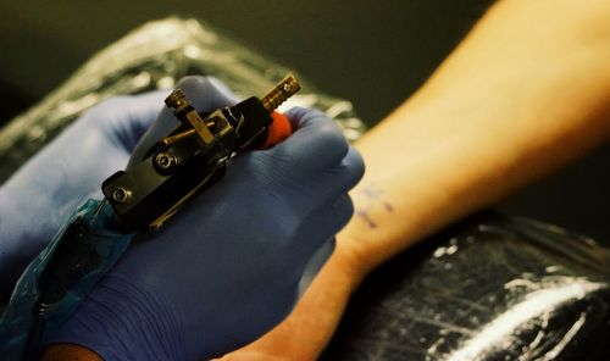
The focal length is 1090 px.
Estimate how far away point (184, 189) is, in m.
0.39
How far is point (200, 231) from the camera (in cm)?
40.4
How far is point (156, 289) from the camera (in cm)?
39.8
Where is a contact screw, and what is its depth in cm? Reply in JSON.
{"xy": [281, 93], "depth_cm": 39.3}
